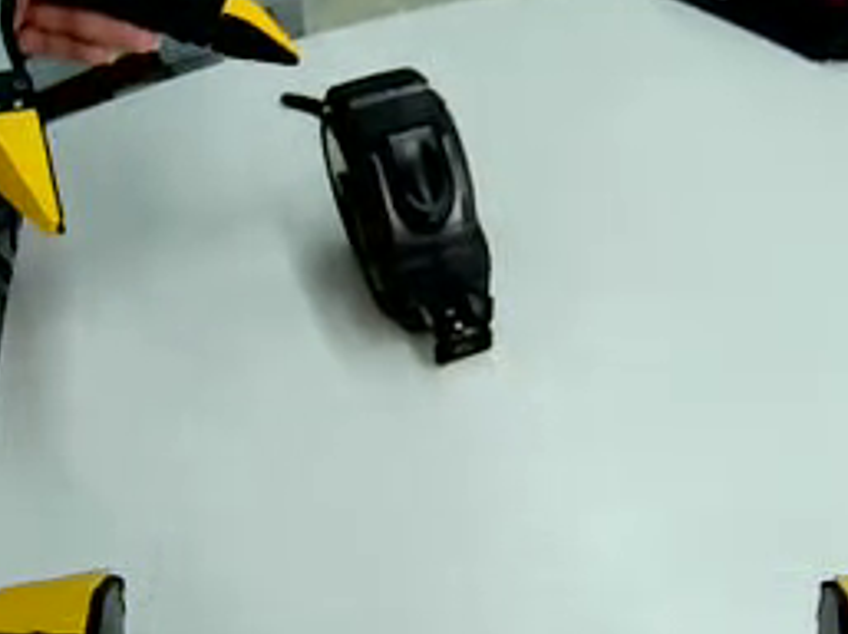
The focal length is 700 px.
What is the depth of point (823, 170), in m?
0.343
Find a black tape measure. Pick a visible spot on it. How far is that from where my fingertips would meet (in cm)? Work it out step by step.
Where the fingertips would meet: at (491, 559), depth ≈ 12.5 cm
Black tape measure: at (391, 143), depth ≈ 24.9 cm
Ahead = object depth - fingertip depth = 24.9 - 12.5 = 12.4 cm
Right of the fingertips ≈ -3.3 cm
Down from the fingertips ≈ -9.6 cm
Distance = √(ahead² + right² + down²) = √(12.4² + (-3.3)² + (-9.6)²) = 16.0 cm
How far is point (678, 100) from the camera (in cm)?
42.0
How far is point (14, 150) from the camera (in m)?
0.193
